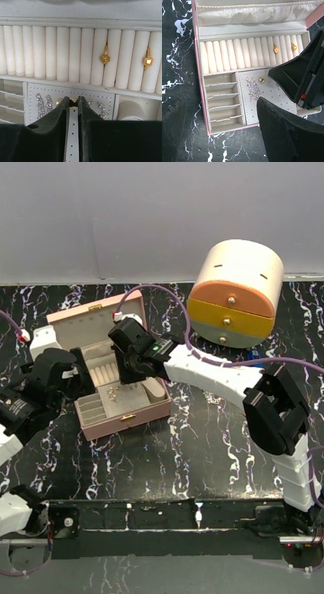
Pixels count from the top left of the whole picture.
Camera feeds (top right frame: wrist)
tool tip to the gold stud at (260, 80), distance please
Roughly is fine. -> The Euclidean distance from the gripper fingertips to the gold stud at (260, 80) is 15 centimeters.
